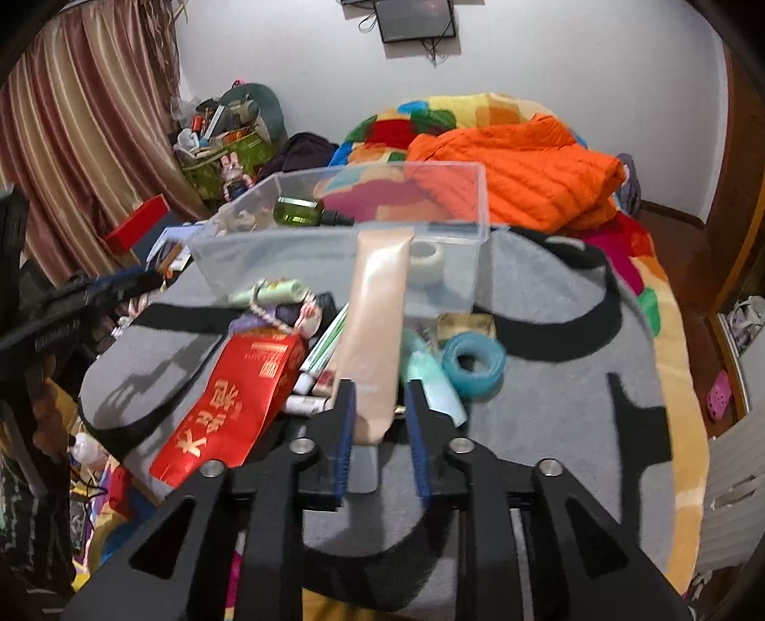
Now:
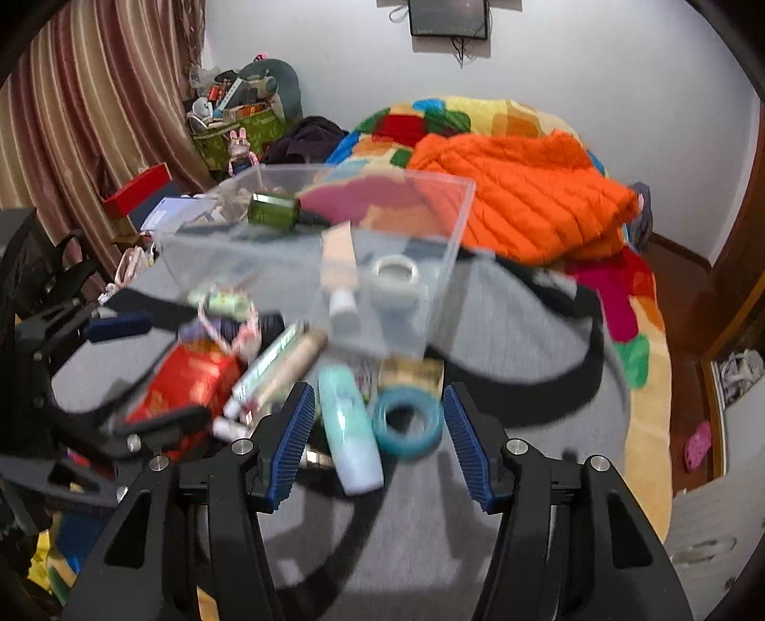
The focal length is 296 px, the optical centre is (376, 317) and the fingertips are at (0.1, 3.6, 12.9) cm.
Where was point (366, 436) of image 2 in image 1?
[440, 379]
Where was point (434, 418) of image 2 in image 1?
[497, 355]
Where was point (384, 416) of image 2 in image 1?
[454, 360]
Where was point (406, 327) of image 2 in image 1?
[448, 292]
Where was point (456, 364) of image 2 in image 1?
[497, 315]
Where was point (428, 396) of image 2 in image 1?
[487, 339]
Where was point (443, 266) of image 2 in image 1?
[478, 234]
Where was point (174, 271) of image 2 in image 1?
[208, 278]
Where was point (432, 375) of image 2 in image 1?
[483, 324]
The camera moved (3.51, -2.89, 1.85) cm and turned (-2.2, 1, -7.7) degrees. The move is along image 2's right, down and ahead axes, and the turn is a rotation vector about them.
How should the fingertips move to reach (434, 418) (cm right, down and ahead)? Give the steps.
Same point in image 1: (497, 355)
Lens distortion: small
Without the rotation = (497, 355) rotated by (2.2, -1, 7.7) degrees = (485, 359)
Disparity in y = 359 - 418 = -59 px
Pixels from centre = 359 - 317 = 42 px
Depth = (focal length * move down - pixels from centre * move ahead) / disparity = (296 * (-2.89) - 42 * 1.85) / (-59) = (-855.44 - 77.7) / (-59) = -933.14 / (-59) = 15.8 cm
Right of the camera ~ 3.3 cm
Down from the camera ~ 5.7 cm
From the fingertips = (right, down, depth) - fingertips = (3.3, 5.7, 15.8) - (0.1, 3.6, 12.9) = (3.2, 2.1, 2.9) cm
Between the fingers? no
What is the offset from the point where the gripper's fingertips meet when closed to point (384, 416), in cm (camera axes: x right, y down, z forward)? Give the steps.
Same point in image 1: (454, 360)
Lens distortion: small
Without the rotation = (454, 360) rotated by (2.2, -1, 7.7) degrees = (442, 358)
Disparity in x = 442 - 384 = 58 px
Pixels from centre = 442 - 376 = 66 px
Depth = (focal length * move right - pixels from centre * move ahead) / disparity = (296 * 3.51 - 66 * 1.85) / 58 = (1038.96 - 122.1) / 58 = 916.86 / 58 = 15.8 cm
Right of the camera ~ 0.5 cm
Down from the camera ~ 5.5 cm
From the fingertips = (right, down, depth) - fingertips = (0.5, 5.5, 15.8) - (0.1, 3.6, 12.9) = (0.4, 1.9, 2.9) cm
Between the fingers? no
